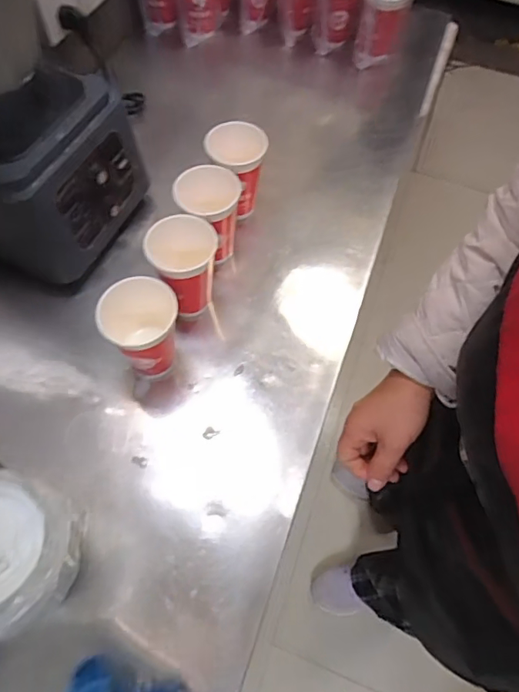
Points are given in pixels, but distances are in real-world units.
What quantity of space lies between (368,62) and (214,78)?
370 mm

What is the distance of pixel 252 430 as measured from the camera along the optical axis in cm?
64.0

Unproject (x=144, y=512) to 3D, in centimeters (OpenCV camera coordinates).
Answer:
(-13.4, 19.0, 61.3)

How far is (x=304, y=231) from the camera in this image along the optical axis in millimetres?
758

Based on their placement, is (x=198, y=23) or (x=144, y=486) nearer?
(x=144, y=486)

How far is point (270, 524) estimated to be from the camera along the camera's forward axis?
0.61 meters

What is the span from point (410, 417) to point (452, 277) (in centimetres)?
12.9

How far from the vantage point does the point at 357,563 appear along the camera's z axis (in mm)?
1246

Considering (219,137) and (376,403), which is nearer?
(376,403)

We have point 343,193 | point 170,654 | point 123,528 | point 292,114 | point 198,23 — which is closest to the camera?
point 170,654

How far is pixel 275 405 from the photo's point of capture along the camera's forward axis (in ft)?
2.10

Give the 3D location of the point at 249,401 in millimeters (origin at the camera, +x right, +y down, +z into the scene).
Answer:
(-12, 67, 643)

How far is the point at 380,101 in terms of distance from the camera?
1114 millimetres

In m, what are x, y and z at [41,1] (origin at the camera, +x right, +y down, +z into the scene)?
(-0.325, -0.512, 0.686)

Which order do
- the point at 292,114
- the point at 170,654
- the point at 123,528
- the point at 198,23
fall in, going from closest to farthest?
the point at 170,654
the point at 123,528
the point at 198,23
the point at 292,114

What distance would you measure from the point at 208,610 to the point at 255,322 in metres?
0.34

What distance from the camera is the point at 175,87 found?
1129 millimetres

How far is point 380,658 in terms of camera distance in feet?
4.20

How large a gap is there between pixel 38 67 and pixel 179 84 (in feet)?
2.19

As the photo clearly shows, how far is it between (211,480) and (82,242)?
0.34m

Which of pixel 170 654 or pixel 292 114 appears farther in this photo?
pixel 292 114

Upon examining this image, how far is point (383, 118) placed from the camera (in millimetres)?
906

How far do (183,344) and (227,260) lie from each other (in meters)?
0.15
